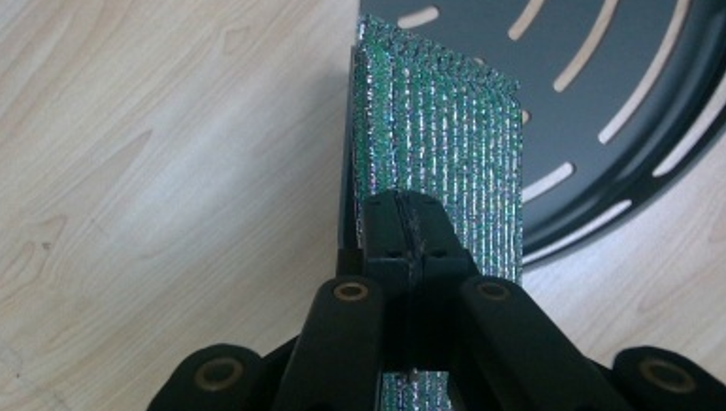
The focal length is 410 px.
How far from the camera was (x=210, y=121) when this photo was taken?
0.792 feet

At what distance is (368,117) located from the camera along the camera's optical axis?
12.3 cm

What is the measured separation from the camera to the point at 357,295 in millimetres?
76

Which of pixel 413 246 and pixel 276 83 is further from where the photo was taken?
pixel 276 83

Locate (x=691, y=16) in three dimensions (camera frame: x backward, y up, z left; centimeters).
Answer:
(-24.0, 11.0, -19.1)

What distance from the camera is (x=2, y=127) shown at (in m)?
0.242

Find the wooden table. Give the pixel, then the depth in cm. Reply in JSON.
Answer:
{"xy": [131, 157], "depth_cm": 24.1}

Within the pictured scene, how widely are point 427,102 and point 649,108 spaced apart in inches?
6.87

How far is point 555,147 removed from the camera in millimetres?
239

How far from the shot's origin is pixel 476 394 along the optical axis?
0.070 meters

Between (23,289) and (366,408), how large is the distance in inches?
11.07

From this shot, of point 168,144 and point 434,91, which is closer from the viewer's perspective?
point 434,91

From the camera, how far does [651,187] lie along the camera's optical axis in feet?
0.749

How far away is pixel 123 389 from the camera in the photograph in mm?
240

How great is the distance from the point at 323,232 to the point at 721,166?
0.236 meters

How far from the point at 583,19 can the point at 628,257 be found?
142 millimetres

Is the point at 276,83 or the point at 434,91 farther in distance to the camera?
the point at 276,83

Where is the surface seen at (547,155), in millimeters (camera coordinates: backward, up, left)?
(-239, 29, -107)

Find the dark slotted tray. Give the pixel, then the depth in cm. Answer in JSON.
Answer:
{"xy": [640, 91], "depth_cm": 23.9}
